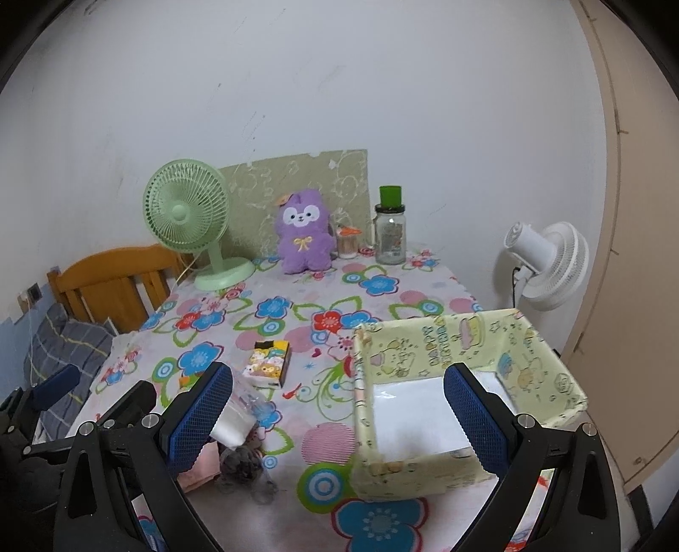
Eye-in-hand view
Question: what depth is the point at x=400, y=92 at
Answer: approximately 54.0 cm

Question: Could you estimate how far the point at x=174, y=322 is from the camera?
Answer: approximately 47.3 cm

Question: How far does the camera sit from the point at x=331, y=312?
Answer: approximately 46.4 cm

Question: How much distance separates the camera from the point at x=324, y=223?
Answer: approximately 62.6 cm

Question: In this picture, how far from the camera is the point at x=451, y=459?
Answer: approximately 12.8 cm

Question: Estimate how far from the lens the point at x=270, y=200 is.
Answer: approximately 67.8 cm

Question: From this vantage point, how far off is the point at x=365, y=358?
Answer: approximately 23.9 cm

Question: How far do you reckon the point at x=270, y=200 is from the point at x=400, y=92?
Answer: approximately 47.6 cm

